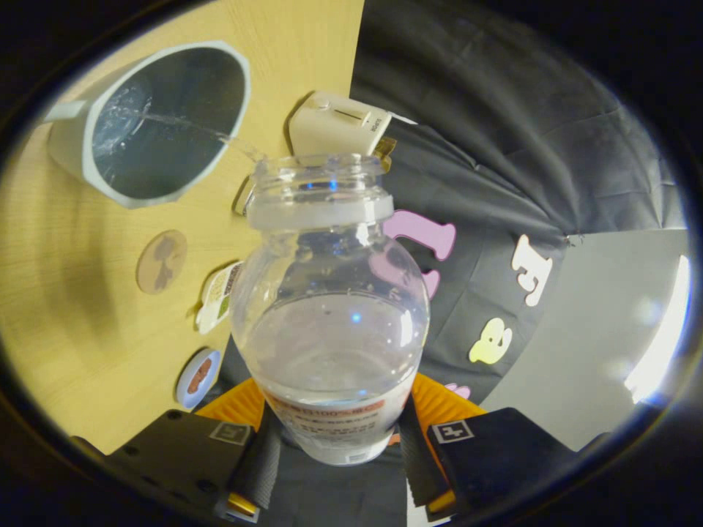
Estimate the distance from the camera to the point at (264, 183). In mm, please.
=> 64 mm from the camera.
Is it the point at (316, 94) or the point at (405, 359) that's closer to the camera?
=> The closer one is the point at (405, 359).
Please determine how far apart the point at (212, 225) and the point at (316, 94) are. In mm, please.
=> Straight line: 306 mm.
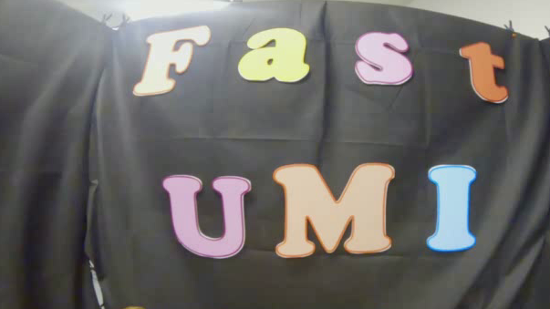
Estimate the distance from the camera to the point at (290, 191). In mm, please.
=> 870 mm from the camera.
Please determine how far apart the point at (148, 198) and the point at (120, 304) are. In mm, please.
=> Straight line: 500 mm.
